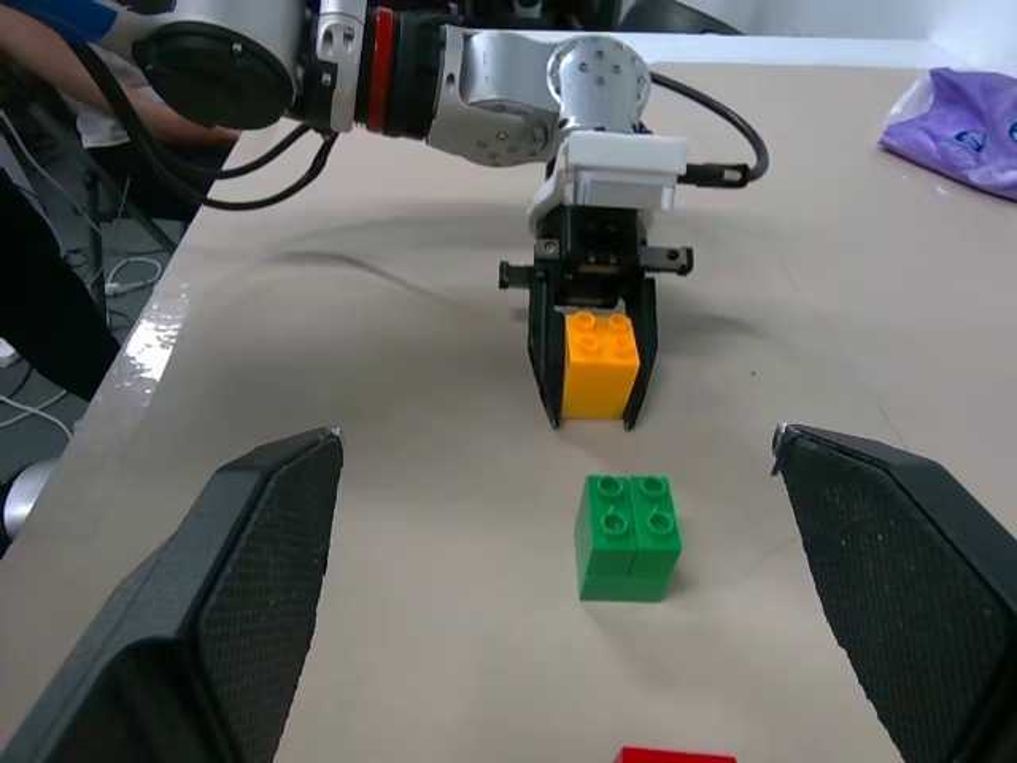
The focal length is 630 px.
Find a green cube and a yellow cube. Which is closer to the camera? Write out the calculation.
Green cube: pixel (658, 533), depth ≈ 20.3 cm
Yellow cube: pixel (601, 356), depth ≈ 26.9 cm
Comparison: 20.3 < 26.9
Answer: green cube
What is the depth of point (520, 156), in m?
0.330
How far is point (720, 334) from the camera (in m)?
0.343
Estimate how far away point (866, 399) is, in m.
0.310
